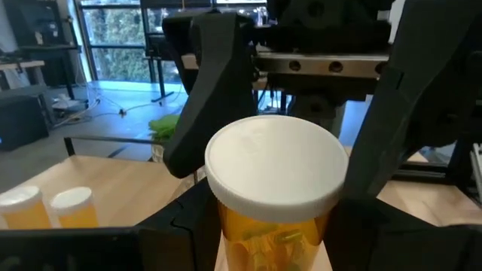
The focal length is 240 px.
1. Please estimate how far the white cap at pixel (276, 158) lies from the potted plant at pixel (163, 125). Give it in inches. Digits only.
17.4
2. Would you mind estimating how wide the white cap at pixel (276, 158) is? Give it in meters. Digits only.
0.041
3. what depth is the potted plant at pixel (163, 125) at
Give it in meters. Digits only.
0.480
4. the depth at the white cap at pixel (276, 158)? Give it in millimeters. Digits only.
74
